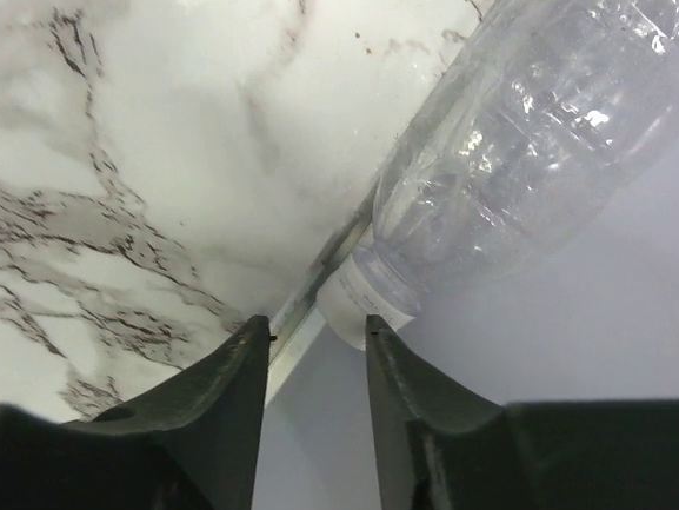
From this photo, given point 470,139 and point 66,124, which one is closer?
point 66,124

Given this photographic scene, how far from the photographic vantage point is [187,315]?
0.14m

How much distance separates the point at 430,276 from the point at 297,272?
4.2 cm

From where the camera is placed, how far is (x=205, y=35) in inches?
4.38

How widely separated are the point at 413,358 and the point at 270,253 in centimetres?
6.0

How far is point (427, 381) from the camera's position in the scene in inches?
3.54

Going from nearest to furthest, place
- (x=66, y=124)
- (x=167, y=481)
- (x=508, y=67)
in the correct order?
(x=167, y=481), (x=66, y=124), (x=508, y=67)

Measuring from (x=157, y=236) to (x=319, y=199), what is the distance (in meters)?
0.05

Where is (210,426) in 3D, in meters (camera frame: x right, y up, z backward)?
(-0.023, -0.030, -0.080)

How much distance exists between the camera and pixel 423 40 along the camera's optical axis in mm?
135

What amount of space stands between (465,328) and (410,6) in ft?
0.33

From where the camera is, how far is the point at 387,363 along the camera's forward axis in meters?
0.10

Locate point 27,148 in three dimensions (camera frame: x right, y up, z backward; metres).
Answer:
(-0.072, 0.024, -0.105)

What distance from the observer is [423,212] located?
13.3 cm

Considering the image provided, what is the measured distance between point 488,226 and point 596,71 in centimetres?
5.1

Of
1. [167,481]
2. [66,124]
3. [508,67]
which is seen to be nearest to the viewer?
[167,481]

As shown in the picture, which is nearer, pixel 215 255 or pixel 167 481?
pixel 167 481

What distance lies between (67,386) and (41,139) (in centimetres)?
7.2

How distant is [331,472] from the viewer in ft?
0.59

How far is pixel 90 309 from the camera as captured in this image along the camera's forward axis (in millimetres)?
127

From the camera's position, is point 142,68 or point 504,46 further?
point 504,46

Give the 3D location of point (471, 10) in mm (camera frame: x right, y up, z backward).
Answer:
(39, 72, -137)

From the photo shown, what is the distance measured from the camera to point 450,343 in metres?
0.16
